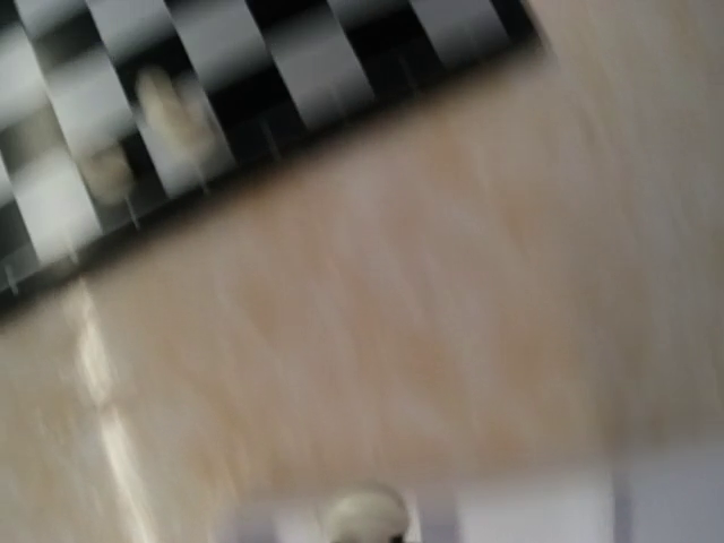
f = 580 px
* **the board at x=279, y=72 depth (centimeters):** 23.0
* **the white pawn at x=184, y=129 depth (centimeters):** 22.9
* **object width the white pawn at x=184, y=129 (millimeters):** 17
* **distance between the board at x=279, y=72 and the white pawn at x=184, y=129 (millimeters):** 46
